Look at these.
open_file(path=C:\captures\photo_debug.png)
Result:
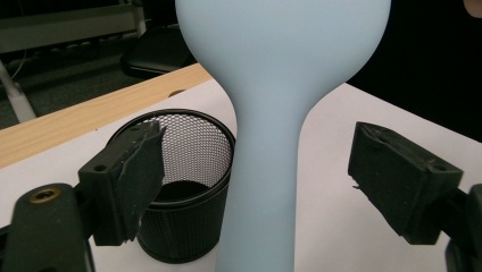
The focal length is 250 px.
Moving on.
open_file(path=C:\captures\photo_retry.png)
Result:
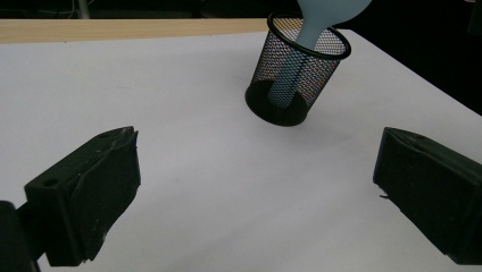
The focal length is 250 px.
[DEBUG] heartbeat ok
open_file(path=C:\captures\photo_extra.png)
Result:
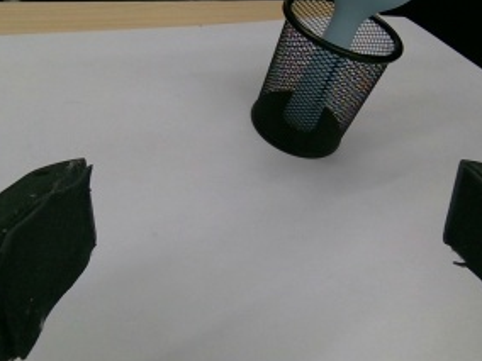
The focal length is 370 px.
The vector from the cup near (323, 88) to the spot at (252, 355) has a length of seventeen centimetres.
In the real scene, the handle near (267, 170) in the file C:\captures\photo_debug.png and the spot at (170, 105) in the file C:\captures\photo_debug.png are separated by thirty centimetres, point to point.
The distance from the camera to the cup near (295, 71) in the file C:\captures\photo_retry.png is twenty-four centimetres.
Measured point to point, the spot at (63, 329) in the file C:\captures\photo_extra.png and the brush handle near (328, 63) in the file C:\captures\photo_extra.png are twenty-one centimetres apart.
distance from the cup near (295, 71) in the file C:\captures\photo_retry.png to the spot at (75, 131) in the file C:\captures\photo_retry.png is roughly twenty-one centimetres
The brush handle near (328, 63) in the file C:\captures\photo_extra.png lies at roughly twenty-four centimetres from the camera.
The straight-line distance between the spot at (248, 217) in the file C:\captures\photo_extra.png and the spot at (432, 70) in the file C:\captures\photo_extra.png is thirty-nine centimetres.
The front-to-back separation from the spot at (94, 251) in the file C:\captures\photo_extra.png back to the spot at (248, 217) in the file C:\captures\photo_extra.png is four centimetres.
